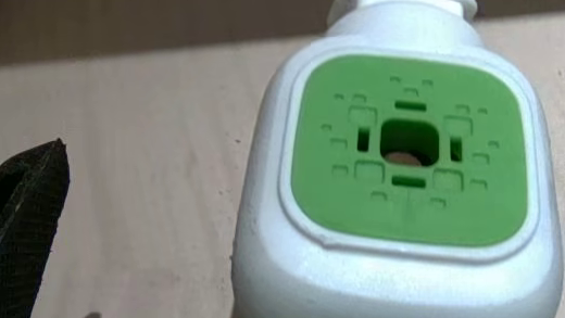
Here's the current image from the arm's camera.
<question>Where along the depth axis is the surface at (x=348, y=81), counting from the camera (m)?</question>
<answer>0.116 m</answer>
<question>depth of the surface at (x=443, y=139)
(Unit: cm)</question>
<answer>11.0 cm</answer>
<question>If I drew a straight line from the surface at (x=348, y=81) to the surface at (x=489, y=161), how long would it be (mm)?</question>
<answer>26 mm</answer>
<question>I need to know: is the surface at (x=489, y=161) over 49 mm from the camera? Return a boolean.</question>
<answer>true</answer>
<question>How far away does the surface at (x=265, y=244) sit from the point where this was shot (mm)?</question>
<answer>102 mm</answer>
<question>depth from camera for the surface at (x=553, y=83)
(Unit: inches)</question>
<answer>9.0 in</answer>
